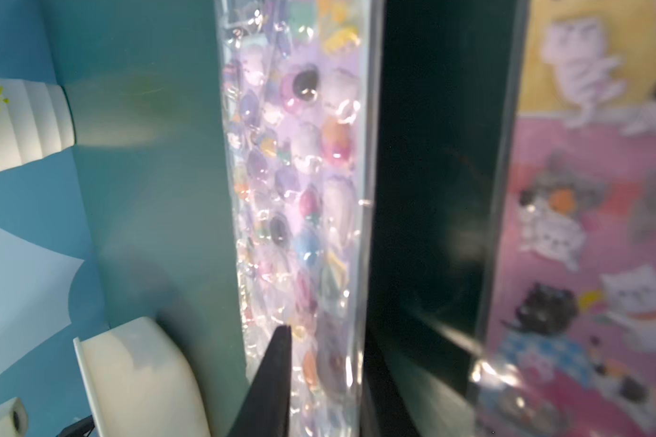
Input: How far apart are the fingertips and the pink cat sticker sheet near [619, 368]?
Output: roughly 2.6 inches
